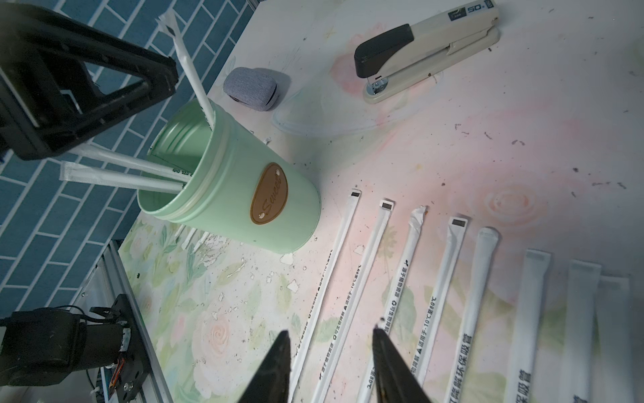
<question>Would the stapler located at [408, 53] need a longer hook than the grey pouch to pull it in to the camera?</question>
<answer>no</answer>
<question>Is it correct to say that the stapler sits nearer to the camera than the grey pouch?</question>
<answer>yes</answer>
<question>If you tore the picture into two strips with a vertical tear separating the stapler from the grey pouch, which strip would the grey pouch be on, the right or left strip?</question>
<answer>left</answer>
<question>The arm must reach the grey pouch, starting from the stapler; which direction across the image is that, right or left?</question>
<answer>left</answer>
